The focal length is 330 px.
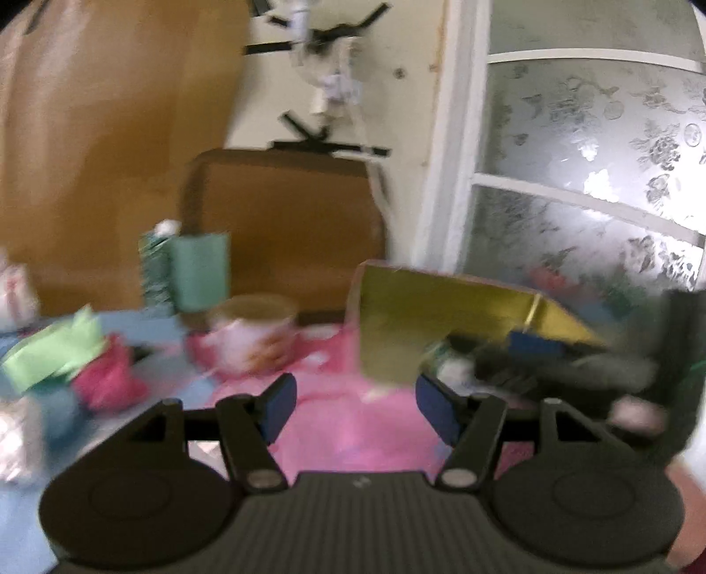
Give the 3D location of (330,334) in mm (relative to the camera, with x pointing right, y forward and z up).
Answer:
(-39, 404, -42)

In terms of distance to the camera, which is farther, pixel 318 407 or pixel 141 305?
pixel 141 305

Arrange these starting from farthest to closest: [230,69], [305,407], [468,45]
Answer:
[468,45] > [230,69] > [305,407]

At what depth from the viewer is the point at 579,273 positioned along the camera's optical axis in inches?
17.49

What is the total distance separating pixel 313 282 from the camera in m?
0.566

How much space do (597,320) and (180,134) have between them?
0.700 meters

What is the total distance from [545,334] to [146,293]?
600 millimetres

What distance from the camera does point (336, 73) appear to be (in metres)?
0.430

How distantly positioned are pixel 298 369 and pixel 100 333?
0.631 ft

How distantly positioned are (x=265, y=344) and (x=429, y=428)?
6.74 inches

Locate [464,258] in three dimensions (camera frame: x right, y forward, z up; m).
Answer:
(0.216, 0.662, 0.088)

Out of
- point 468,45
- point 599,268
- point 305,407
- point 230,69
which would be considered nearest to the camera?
point 305,407

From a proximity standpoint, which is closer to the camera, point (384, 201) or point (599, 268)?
point (599, 268)

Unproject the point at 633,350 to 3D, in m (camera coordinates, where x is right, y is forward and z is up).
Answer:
(0.411, 0.365, -0.076)

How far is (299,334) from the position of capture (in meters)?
0.390

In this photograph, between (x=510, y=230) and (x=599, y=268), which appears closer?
(x=599, y=268)

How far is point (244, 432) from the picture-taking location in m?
0.076

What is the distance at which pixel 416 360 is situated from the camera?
367 mm

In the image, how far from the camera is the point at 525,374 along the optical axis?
0.150 m

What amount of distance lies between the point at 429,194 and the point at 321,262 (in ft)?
0.909

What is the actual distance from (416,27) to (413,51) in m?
0.065

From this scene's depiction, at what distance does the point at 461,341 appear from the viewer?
217mm

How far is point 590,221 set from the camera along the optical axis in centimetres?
41.6
